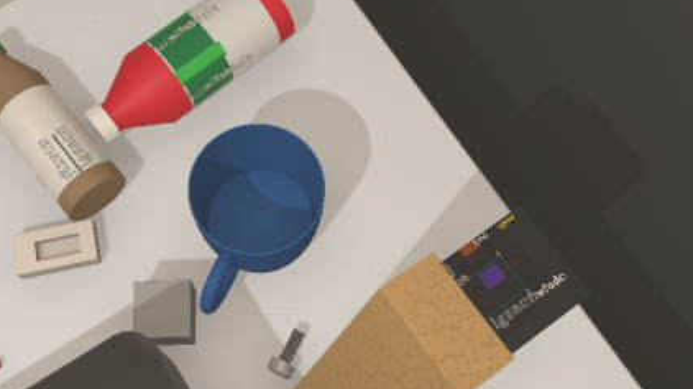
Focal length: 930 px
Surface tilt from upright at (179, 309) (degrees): 90
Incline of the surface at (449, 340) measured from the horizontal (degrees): 13
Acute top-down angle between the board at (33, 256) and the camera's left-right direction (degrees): 13
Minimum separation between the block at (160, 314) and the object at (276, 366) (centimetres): 6
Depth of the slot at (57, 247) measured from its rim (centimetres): 1
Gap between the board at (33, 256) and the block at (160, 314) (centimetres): 4
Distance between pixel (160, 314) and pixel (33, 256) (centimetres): 11
